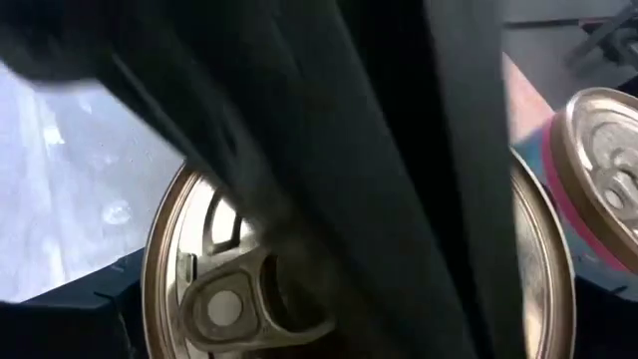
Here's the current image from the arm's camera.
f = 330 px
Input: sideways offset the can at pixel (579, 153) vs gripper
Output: For the can at pixel (579, 153): 3.4 in to the right.
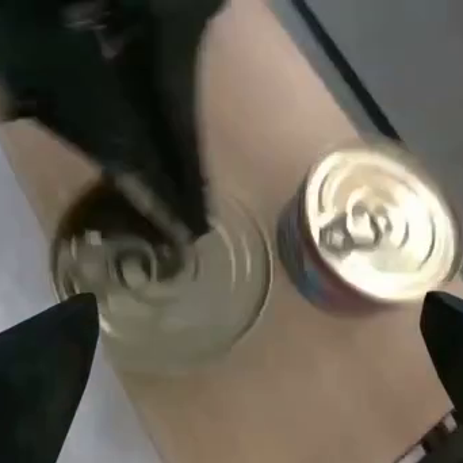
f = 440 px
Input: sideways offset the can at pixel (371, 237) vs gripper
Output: For the can at pixel (371, 237): 2.2 in to the right.
